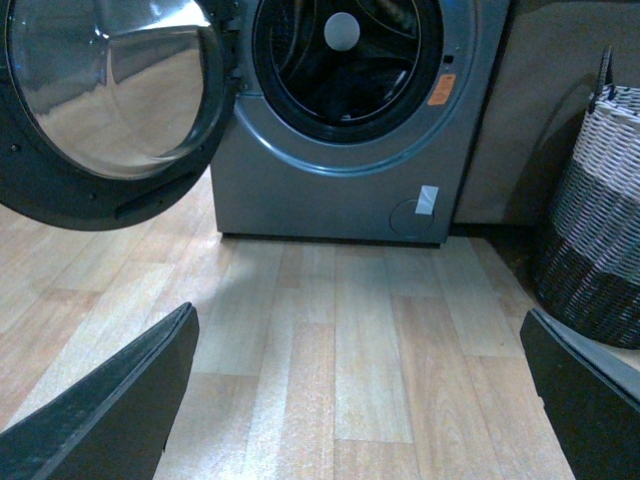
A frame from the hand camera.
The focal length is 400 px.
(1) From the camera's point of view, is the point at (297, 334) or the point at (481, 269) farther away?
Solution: the point at (481, 269)
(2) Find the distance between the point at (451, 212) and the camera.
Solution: 1.05m
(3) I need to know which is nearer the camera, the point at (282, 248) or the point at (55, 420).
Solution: the point at (55, 420)
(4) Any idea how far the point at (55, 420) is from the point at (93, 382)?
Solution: 0.01m
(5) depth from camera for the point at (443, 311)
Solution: 0.89m
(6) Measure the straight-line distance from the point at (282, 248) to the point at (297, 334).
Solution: 0.31m
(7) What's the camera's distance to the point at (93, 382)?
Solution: 0.07m
